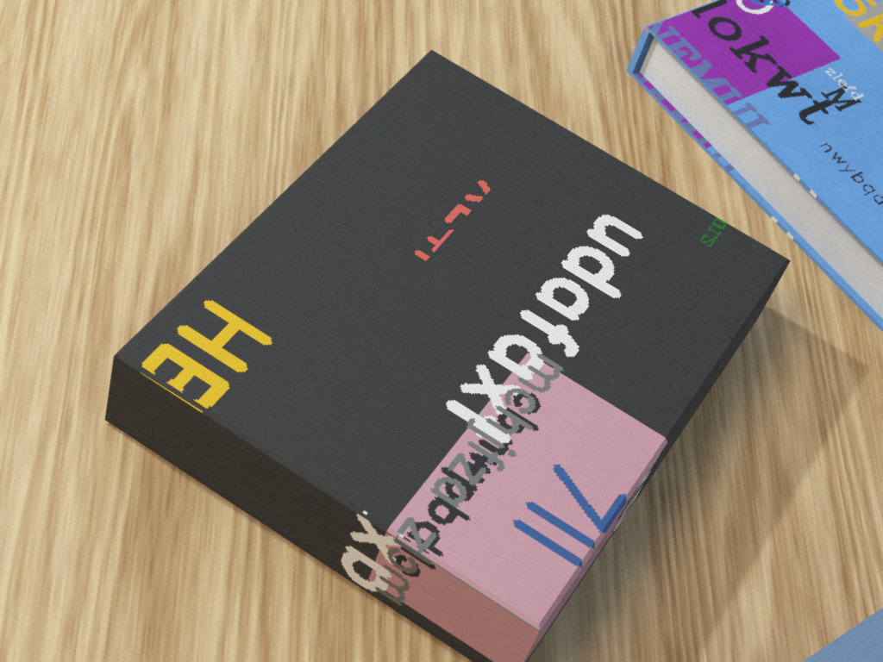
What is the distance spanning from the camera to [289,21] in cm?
43.1

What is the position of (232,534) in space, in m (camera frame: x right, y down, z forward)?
(-0.039, 0.038, 0.338)

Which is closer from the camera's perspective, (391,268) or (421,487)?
(421,487)

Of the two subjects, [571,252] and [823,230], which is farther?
[823,230]

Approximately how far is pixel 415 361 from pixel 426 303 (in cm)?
1.5

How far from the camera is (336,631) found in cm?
33.0

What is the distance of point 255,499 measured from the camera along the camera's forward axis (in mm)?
336

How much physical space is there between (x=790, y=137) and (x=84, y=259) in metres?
0.17

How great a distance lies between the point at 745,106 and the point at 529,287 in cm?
9.2

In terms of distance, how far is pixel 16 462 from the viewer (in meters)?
0.34

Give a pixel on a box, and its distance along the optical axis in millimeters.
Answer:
(448, 356), 348 millimeters

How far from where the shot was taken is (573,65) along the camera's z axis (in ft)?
1.46

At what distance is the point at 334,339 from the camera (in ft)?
1.13

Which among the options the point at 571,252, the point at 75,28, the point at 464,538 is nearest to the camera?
the point at 464,538

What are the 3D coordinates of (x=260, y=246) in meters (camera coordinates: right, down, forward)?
(-0.035, -0.017, 0.355)

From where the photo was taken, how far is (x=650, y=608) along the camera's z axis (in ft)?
1.14

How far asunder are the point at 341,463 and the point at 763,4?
0.19 meters

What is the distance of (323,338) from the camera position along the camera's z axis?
0.34 m
